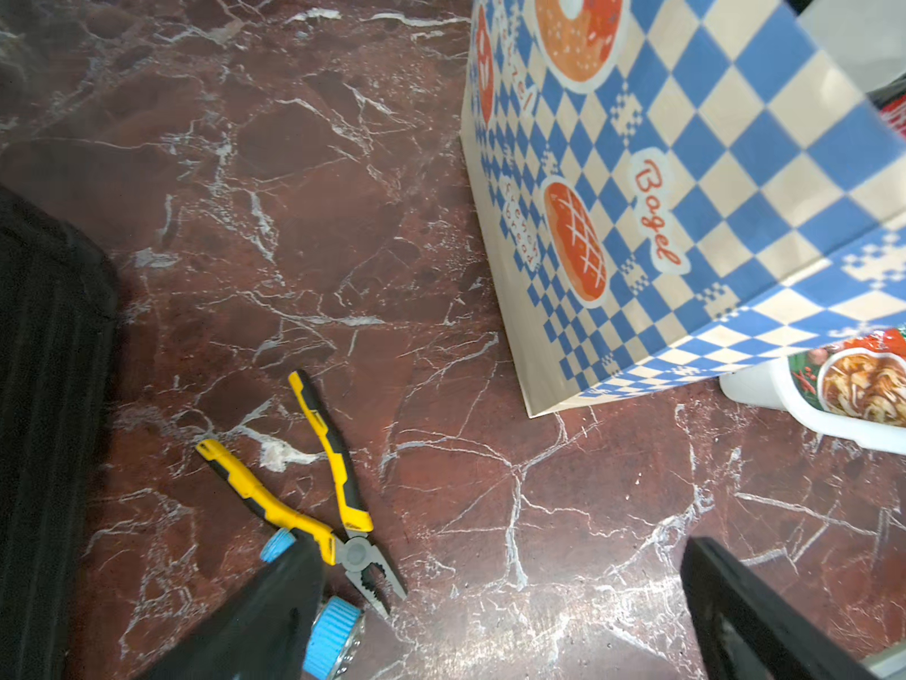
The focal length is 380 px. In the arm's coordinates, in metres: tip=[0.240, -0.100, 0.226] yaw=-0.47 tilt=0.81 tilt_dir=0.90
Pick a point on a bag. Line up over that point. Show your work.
Bag: pixel (723, 177)
Going straight down, the gripper lands at: (444, 501)
Gap right in the picture ~ 0.050 m
Gap up in the picture ~ 0.083 m
Picture right, in the arm's axes = (cos(yaw), sin(yaw)) = (cos(-0.47), sin(-0.47)) = (0.892, -0.453)
Picture up, in the arm's axes = (-sin(yaw), cos(yaw)) = (0.453, 0.892)
Move = gap right * picture right + gap up * picture up = 0.050 * (0.892, -0.453) + 0.083 * (0.453, 0.892) = (0.082, 0.051) m
New position = tip + move = (0.240, -0.100) + (0.082, 0.051) = (0.322, -0.049) m
Distance to move = sqrt(0.082**2 + 0.051**2) = 0.097 m
Lined up already (within 0.02 m)? 0.097 >= 0.02, so no
